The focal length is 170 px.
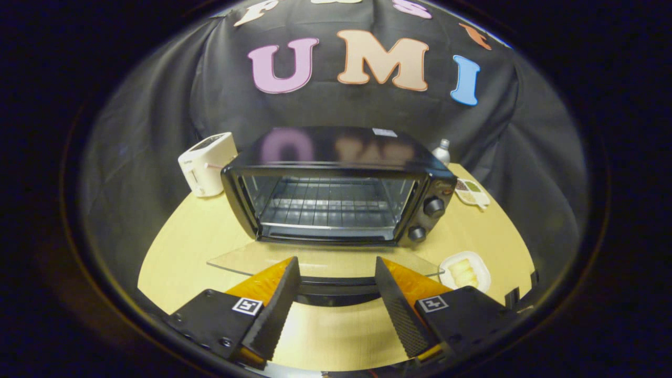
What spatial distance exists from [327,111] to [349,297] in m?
0.682

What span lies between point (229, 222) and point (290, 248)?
194mm

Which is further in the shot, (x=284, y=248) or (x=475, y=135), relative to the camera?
(x=475, y=135)

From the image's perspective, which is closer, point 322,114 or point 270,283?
point 270,283

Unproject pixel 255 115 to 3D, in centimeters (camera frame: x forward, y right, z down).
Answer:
(60.1, -36.3, -39.8)

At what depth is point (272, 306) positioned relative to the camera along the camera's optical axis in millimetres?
68

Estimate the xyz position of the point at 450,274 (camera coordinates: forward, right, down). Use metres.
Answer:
(0.263, 0.226, 0.185)

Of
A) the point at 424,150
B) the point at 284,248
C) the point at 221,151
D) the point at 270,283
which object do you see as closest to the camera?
the point at 270,283

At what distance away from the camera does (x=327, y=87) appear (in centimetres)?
52.5

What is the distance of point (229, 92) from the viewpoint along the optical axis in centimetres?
49.7

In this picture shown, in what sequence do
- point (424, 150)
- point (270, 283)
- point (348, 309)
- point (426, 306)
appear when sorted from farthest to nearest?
point (424, 150)
point (348, 309)
point (270, 283)
point (426, 306)

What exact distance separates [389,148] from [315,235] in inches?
8.75

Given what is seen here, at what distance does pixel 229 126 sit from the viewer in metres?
0.625

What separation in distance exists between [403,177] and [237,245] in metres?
0.366

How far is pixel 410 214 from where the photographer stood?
26.5cm

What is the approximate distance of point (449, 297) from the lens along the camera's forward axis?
61 millimetres

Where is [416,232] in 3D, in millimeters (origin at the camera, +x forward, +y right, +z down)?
(278, 136, 74)

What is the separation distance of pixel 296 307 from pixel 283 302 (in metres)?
0.201

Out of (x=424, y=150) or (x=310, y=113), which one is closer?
(x=424, y=150)

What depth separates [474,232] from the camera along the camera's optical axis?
35.6 cm

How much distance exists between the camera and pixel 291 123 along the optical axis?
2.088ft

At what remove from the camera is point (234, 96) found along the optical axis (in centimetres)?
52.1

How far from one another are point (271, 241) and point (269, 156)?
0.597 ft
